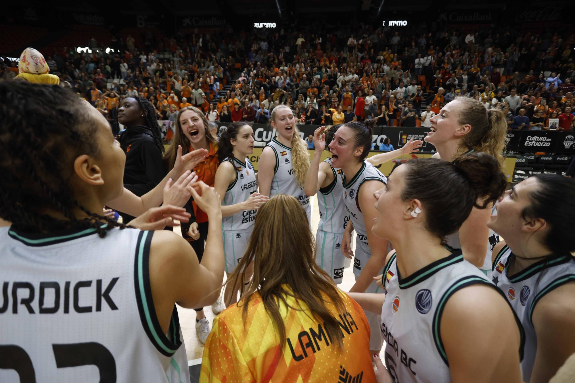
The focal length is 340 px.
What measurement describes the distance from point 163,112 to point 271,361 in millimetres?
14943

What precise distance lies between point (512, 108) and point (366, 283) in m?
13.6

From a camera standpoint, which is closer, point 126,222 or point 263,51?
point 126,222

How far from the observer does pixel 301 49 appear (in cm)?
2003

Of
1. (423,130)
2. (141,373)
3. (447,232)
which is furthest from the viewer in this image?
(423,130)

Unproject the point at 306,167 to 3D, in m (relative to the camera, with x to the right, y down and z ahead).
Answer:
(0.21, -0.27, 3.77)

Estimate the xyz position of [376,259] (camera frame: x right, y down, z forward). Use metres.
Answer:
(0.62, 0.48, 2.36)

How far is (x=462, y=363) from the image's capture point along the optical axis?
108cm

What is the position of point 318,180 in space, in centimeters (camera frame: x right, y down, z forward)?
(32, -12, 337)

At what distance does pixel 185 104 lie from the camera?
14930mm

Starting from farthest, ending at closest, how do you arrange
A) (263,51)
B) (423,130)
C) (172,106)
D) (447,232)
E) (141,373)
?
(263,51)
(172,106)
(423,130)
(447,232)
(141,373)

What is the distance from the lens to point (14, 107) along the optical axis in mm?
871

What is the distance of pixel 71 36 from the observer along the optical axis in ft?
78.6

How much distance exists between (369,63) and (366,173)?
15.8 meters

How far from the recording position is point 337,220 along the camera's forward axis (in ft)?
11.1

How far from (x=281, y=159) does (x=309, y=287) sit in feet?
8.09

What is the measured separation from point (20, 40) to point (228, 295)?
29.0m

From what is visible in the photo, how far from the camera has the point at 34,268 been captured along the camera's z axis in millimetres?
914

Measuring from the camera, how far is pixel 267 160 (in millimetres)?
3645

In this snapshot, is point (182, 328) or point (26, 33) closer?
point (182, 328)

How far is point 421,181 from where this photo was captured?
4.39ft

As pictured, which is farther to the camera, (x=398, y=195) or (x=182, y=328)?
(x=182, y=328)

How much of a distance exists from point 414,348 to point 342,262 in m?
2.15
